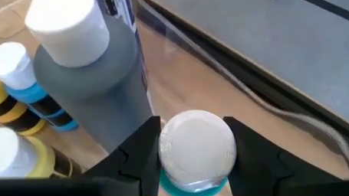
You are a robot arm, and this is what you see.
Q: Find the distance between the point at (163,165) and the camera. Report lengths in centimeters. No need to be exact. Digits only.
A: 8
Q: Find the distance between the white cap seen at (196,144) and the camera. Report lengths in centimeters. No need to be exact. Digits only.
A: 8
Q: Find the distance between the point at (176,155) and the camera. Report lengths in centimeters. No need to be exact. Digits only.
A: 8
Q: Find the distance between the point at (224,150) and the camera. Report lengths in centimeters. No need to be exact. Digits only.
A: 8
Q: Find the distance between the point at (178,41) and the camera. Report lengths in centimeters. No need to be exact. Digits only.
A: 29
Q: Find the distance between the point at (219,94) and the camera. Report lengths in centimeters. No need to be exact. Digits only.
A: 26
